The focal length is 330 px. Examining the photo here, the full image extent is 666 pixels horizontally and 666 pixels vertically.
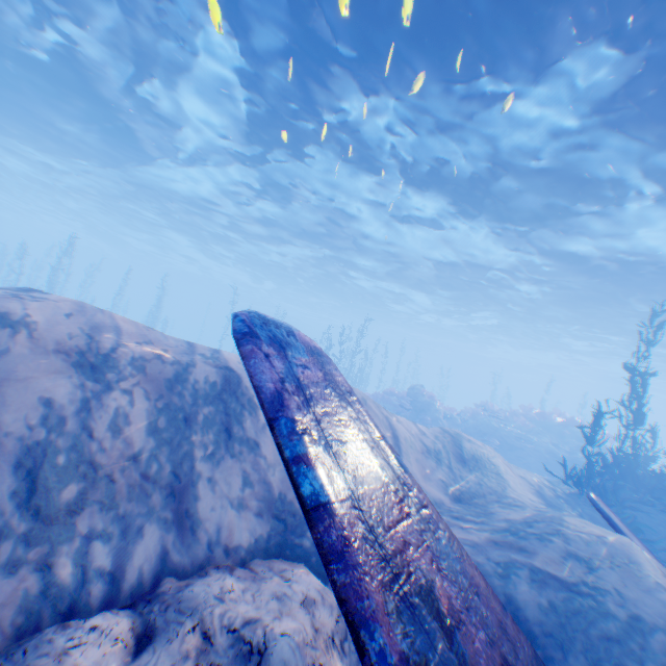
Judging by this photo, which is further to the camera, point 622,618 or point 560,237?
point 560,237

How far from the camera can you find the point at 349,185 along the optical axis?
1750 cm

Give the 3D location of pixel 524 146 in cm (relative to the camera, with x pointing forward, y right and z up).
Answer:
(1173, 676, 658)

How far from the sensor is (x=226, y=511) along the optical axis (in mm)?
4324

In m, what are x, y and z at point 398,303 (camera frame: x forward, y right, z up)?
(41.38, 8.08, 3.68)

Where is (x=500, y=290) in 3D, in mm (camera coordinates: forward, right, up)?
(26891, 13487, 3403)

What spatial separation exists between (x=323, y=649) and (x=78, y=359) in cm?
435

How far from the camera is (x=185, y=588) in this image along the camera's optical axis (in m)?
3.45

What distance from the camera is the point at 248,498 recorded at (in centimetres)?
459

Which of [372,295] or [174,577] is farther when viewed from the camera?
[372,295]

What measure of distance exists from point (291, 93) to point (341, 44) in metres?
3.01

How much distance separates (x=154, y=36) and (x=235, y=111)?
346 centimetres

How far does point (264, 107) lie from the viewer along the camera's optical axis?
13445mm

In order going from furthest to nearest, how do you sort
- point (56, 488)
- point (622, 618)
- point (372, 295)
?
point (372, 295) > point (622, 618) > point (56, 488)

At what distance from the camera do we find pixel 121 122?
17531 mm

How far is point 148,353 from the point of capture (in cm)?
511

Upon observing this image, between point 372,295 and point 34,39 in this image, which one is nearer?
point 34,39

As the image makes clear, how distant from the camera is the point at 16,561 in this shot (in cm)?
304

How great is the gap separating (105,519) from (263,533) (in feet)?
6.08

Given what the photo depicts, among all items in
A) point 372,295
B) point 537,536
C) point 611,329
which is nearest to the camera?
point 537,536

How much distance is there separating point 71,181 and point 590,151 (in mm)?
37605

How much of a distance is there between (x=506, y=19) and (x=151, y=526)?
12398 mm

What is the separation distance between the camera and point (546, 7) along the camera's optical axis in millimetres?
7629
